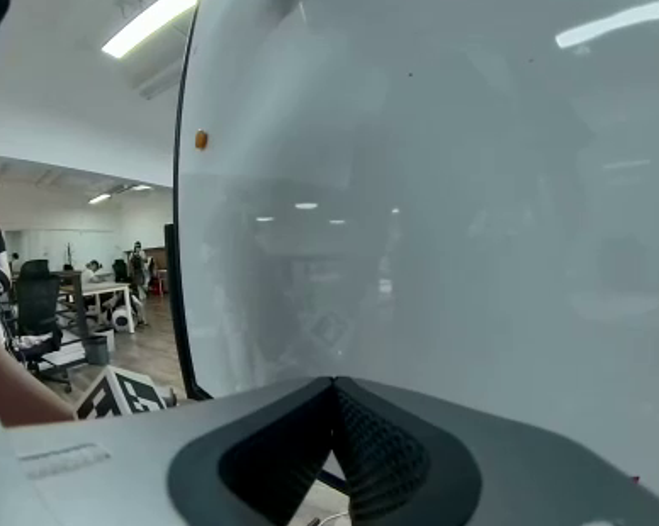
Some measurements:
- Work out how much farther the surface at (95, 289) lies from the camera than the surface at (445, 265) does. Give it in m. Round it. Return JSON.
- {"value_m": 2.85}
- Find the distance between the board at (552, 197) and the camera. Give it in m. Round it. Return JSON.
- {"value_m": 0.12}
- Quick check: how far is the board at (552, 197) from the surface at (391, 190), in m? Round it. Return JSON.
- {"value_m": 0.11}
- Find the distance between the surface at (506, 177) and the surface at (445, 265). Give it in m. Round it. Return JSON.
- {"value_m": 0.07}
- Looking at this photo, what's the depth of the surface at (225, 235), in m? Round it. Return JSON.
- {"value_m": 0.34}
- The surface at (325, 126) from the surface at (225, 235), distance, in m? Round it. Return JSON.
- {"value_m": 0.20}
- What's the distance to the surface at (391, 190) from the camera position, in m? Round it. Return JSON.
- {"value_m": 0.18}
